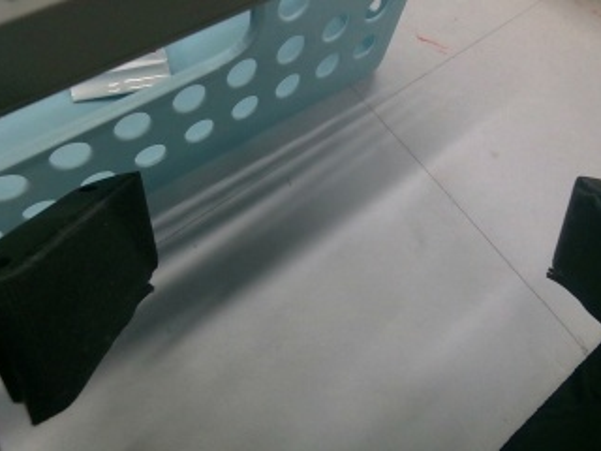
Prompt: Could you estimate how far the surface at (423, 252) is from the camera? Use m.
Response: approx. 0.131 m

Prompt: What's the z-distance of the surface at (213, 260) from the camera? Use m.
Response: approx. 0.128 m

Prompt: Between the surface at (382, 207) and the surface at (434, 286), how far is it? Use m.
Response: approx. 0.031 m

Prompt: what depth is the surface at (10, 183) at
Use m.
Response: approx. 0.097 m

